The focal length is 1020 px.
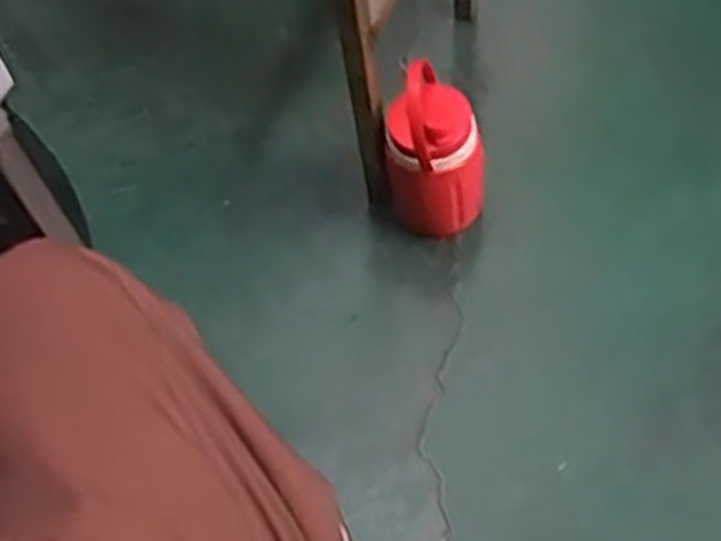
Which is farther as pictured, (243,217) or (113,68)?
(113,68)

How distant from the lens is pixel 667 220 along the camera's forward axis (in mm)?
1441

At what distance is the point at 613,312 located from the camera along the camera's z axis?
4.470 ft

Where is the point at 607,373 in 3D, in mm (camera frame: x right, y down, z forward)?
(319, 133, 1311)

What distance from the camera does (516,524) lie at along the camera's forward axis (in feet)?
3.958

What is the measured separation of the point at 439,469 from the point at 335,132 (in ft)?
1.751

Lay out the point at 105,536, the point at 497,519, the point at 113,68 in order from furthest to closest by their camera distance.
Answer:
the point at 113,68 → the point at 497,519 → the point at 105,536

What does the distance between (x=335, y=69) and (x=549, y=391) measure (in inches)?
23.47

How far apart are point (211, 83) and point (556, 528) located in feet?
2.882

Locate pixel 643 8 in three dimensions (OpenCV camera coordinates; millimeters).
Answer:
(468, -434, 1679)

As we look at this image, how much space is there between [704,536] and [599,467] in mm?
143

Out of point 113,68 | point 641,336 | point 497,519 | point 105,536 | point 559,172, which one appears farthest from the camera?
point 113,68

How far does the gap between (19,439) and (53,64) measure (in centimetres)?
123.2

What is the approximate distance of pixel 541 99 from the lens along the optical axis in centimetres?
157.0

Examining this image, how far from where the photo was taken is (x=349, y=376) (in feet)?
4.342

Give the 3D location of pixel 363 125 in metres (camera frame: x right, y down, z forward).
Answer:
(0.004, -0.193, 1.365)

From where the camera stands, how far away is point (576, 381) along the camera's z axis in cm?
130.7

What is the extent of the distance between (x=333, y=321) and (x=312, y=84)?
41.6 cm

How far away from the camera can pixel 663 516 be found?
1193 millimetres

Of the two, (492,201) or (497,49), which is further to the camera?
(497,49)

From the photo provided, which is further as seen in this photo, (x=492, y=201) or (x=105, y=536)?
(x=492, y=201)

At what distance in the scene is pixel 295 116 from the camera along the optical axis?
5.084 feet

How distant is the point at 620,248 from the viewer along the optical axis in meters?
1.418
